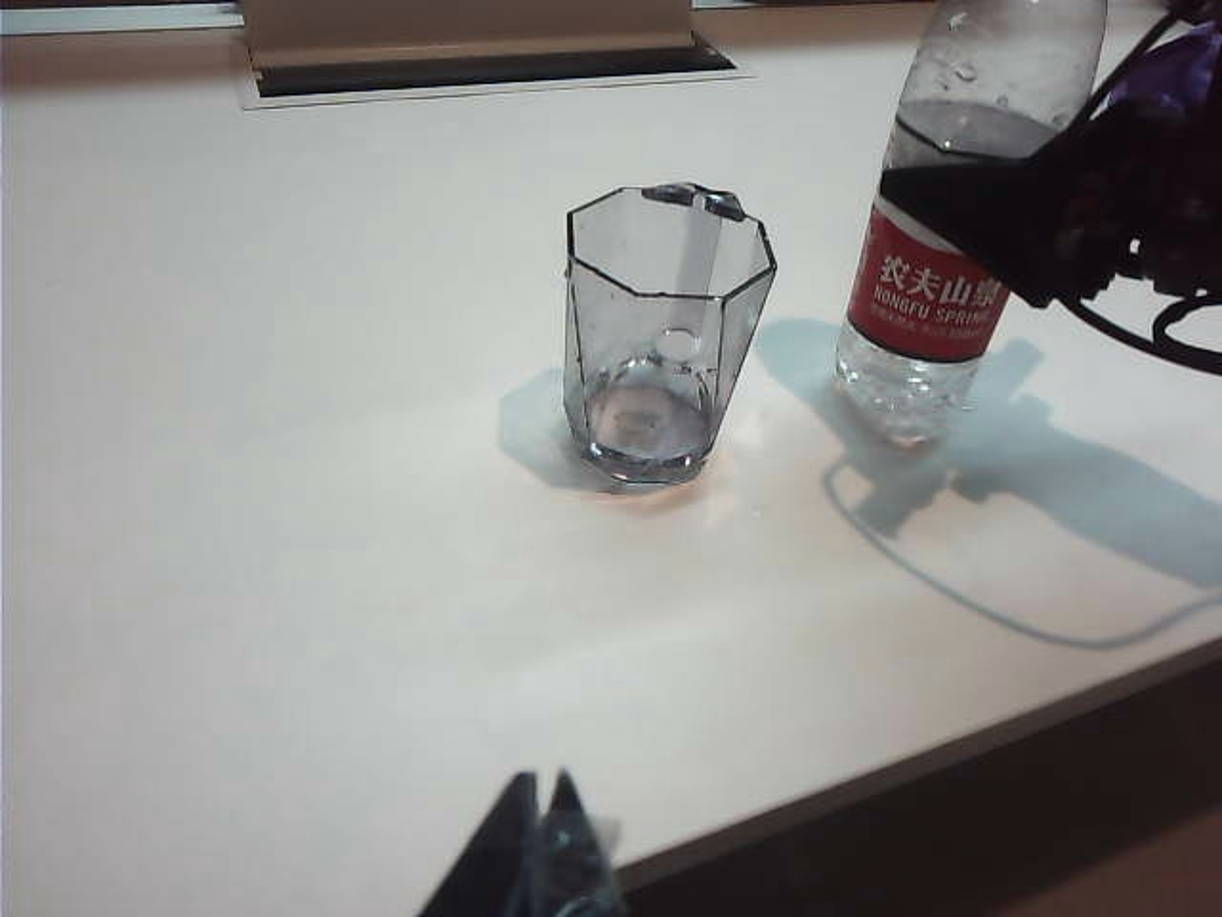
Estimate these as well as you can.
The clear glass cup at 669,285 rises 10 cm from the table.
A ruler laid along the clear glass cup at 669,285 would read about 12 cm.
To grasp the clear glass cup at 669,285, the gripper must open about 7 cm.
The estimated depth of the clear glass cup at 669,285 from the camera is 37 cm.
